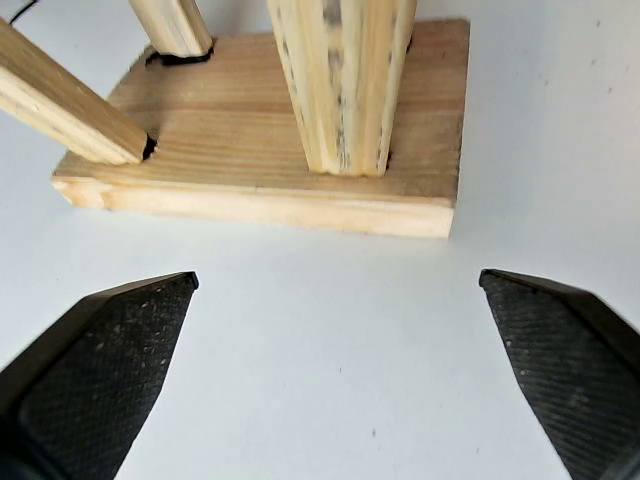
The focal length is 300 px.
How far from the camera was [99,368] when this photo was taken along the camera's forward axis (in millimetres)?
60

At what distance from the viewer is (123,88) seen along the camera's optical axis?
22.2 cm

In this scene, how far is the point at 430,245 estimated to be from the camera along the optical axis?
15.4 cm

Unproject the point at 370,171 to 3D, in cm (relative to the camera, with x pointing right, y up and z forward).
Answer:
(2.1, 4.3, 14.7)

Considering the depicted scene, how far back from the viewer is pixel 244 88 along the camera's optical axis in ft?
0.645

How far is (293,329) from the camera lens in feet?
0.489

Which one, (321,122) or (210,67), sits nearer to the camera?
(321,122)

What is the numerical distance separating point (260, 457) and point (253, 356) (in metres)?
0.042

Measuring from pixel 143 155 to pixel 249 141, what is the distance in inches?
2.69

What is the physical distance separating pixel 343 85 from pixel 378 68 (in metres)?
0.013

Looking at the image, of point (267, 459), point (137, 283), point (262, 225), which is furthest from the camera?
point (262, 225)

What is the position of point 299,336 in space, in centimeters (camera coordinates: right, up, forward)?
(-1.4, -3.8, 14.7)

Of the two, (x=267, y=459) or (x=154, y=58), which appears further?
(x=154, y=58)

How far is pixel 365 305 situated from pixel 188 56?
211mm

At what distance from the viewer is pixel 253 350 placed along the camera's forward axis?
14.8 cm

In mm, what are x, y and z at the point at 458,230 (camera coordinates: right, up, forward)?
(66, 15, 155)

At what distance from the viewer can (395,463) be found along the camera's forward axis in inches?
4.59

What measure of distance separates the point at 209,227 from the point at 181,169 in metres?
0.036

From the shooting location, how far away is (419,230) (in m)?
0.153

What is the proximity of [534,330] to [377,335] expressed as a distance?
7.4 centimetres

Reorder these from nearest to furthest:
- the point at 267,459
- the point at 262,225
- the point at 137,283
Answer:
the point at 137,283 → the point at 267,459 → the point at 262,225

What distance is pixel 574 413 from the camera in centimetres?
6.2
